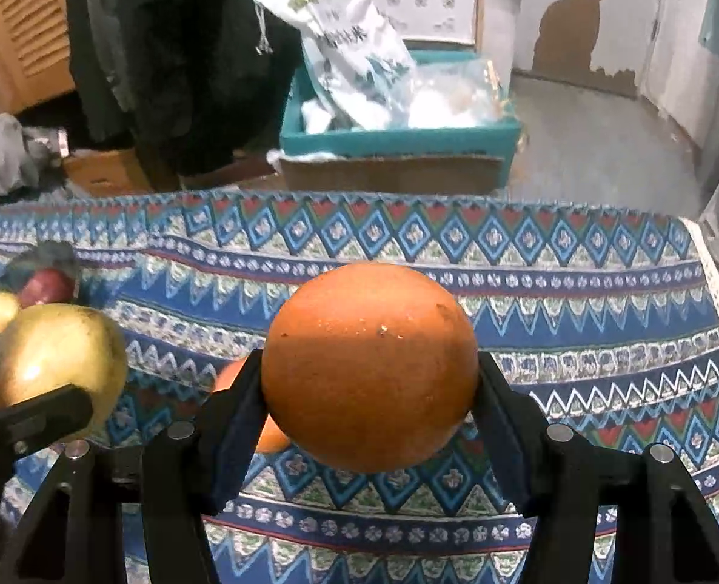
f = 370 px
Determine the additional camera distance of point (439,524) over point (302,424). -> About 11.6 centimetres.
From the camera, how far is point (157,241)? -> About 32.3 centimetres.
At what distance from the camera does point (447,509) appear? -> About 21.5 centimetres.
